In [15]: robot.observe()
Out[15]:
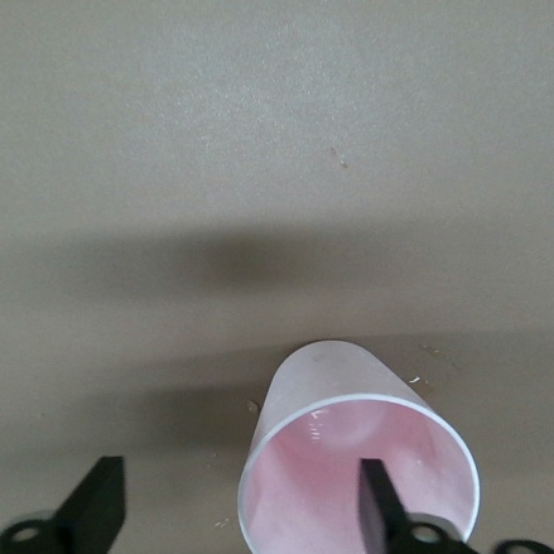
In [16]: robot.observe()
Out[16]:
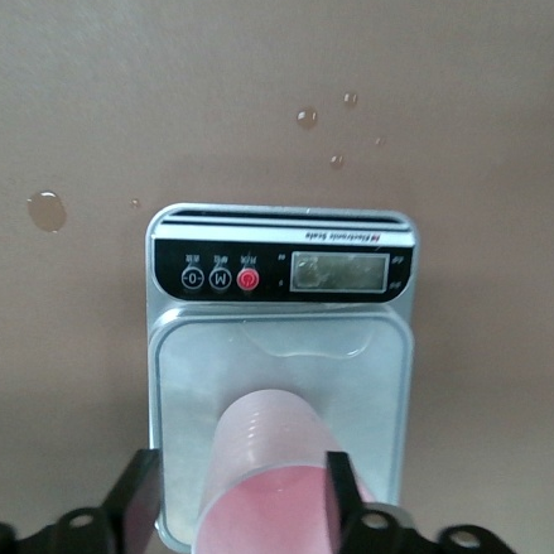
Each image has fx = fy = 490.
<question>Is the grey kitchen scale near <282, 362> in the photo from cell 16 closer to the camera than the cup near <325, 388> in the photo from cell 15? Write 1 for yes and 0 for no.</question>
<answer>0</answer>
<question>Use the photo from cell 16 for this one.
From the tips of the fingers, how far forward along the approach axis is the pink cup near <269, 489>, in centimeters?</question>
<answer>3.9 centimetres</answer>
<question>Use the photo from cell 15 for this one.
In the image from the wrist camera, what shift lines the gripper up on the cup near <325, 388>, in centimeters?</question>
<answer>2.7 centimetres to the right and 3.3 centimetres up</answer>
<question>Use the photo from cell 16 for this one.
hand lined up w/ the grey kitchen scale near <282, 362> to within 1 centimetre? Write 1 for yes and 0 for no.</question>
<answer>0</answer>
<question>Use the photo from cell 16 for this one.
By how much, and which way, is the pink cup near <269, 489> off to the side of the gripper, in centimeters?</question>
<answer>0.9 centimetres to the right</answer>
